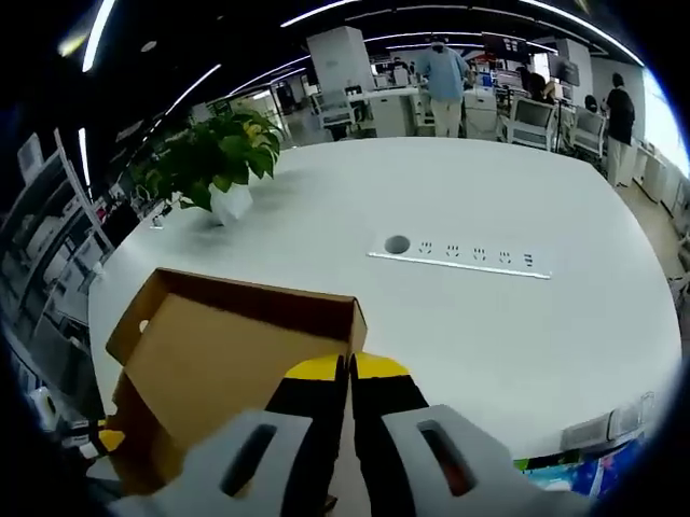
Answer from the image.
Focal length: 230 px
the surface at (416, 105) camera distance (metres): 2.43
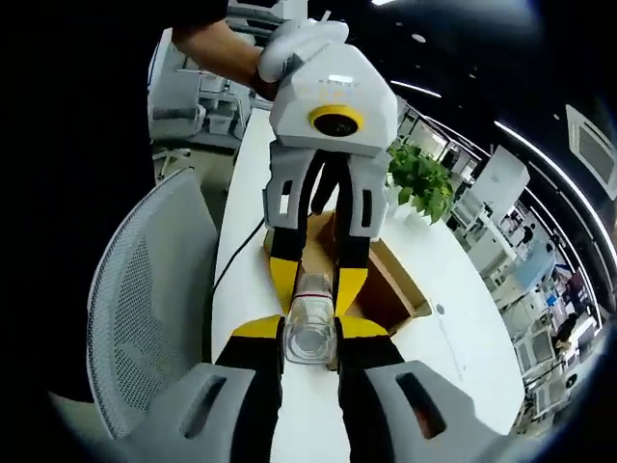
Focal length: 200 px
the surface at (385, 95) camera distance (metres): 0.07
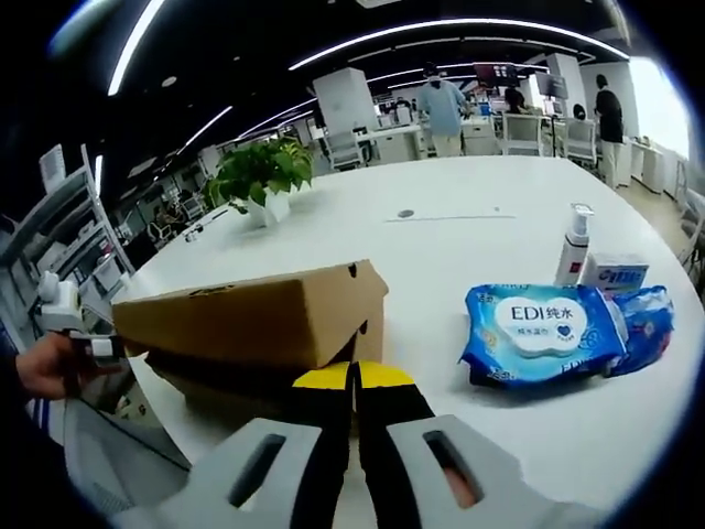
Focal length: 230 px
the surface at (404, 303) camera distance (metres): 0.30
